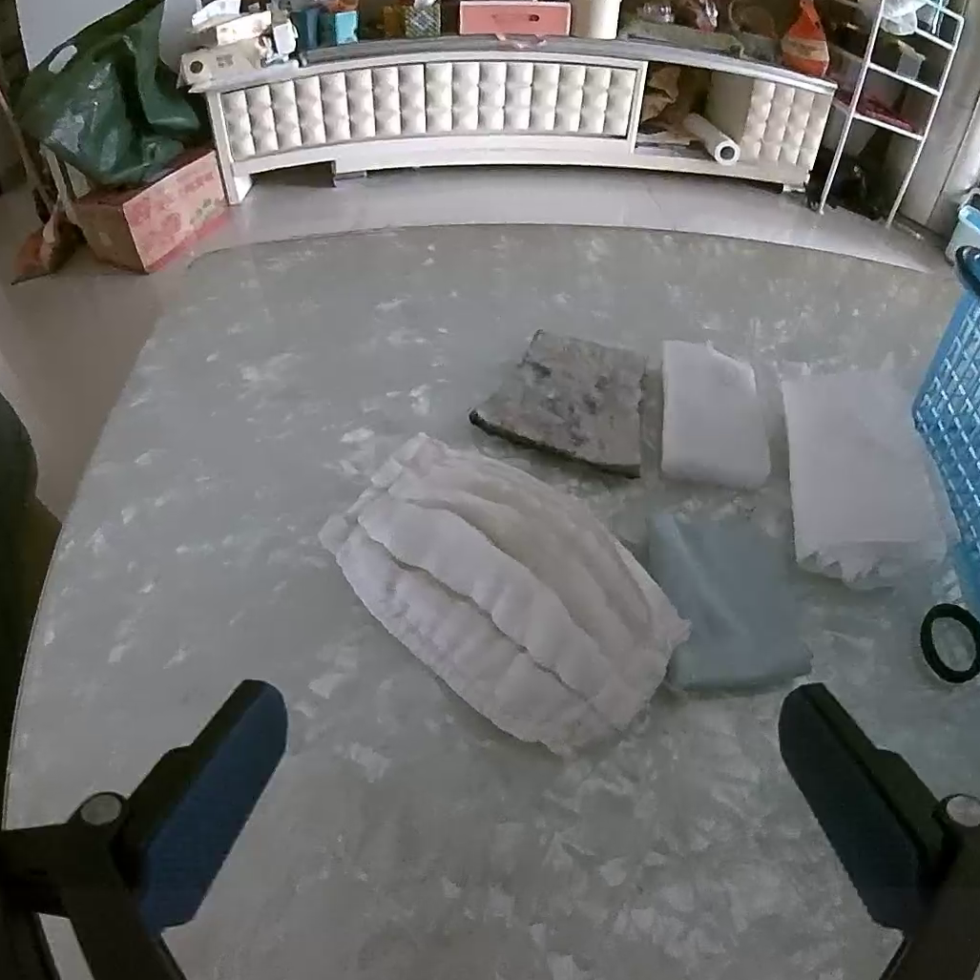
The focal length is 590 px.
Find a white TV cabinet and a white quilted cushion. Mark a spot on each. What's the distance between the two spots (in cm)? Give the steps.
White TV cabinet: pixel (511, 113), depth ≈ 123.4 cm
White quilted cushion: pixel (502, 609), depth ≈ 23.1 cm
Difference in the image plane ≈ 104.4 cm
Depth difference = 123.4 − 23.1 = 100.3 cm
Straight-line distance = √(difference in the image plane² + depth difference²) = √(104.4² + 100.3²) = 144.8 cm
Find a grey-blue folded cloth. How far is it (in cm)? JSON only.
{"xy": [731, 599], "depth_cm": 25.6}
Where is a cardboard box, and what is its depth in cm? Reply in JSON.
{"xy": [158, 208], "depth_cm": 104.1}
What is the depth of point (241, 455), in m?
0.296
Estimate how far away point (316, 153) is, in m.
1.235
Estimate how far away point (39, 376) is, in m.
0.935
